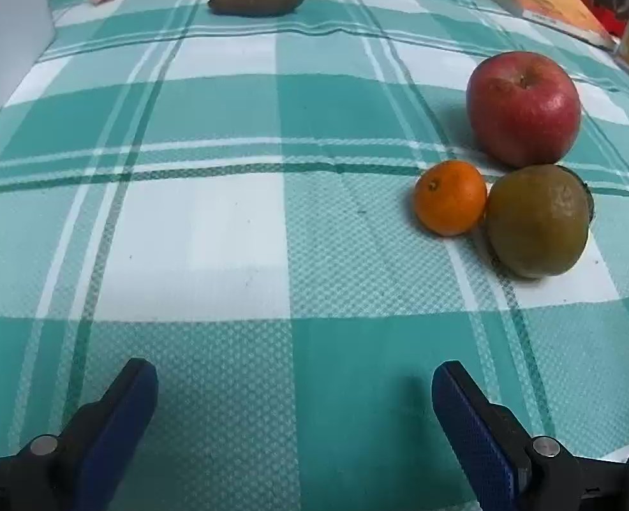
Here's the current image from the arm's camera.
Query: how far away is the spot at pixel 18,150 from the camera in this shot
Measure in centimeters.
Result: 18.8 centimetres
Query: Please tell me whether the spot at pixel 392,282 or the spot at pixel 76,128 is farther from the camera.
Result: The spot at pixel 76,128
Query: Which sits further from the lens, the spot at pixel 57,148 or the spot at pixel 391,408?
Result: The spot at pixel 57,148
